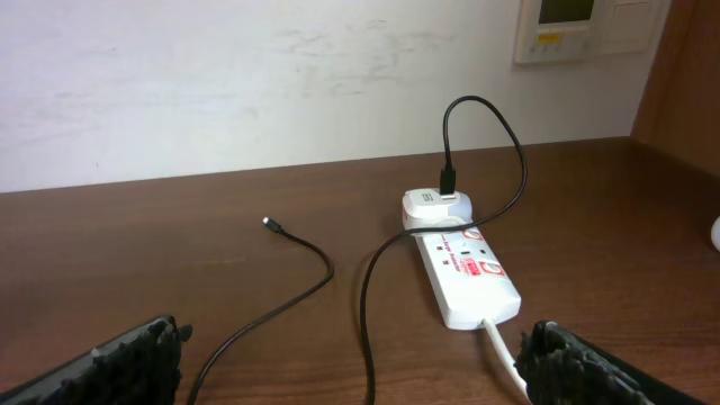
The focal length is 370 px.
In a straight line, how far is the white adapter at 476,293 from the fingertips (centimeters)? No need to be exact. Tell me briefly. Approximately 23 centimetres.
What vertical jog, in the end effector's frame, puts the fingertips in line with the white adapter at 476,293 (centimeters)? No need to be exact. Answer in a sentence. You'd move 12 centimetres down.
